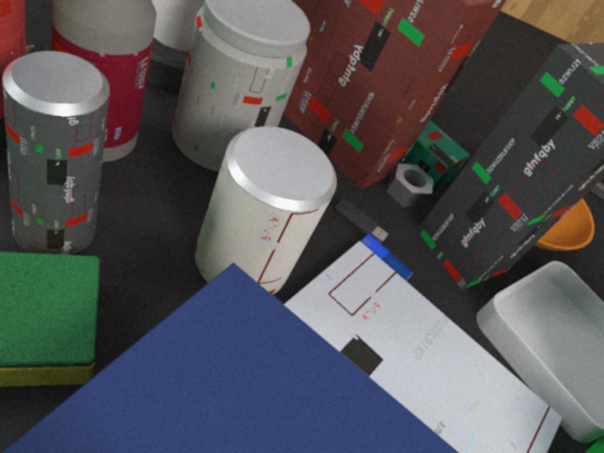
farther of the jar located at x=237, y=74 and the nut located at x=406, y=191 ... The nut
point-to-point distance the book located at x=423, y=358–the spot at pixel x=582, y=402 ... 151 millimeters
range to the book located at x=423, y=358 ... 412 millimeters
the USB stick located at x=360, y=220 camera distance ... 495 millimeters
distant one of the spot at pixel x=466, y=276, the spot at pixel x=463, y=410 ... The spot at pixel x=466, y=276
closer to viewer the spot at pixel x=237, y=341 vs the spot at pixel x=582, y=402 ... The spot at pixel x=237, y=341
